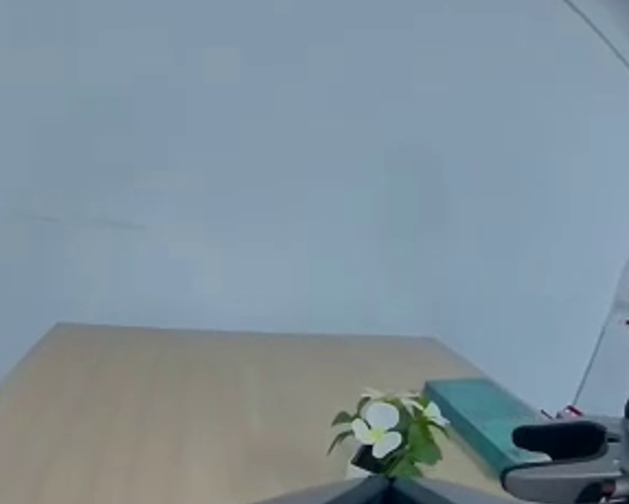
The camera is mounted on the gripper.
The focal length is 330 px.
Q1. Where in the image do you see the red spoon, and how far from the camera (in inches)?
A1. There isn't a red spoon in this view.

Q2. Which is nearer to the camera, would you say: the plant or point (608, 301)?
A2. The plant

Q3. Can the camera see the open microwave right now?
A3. Nope

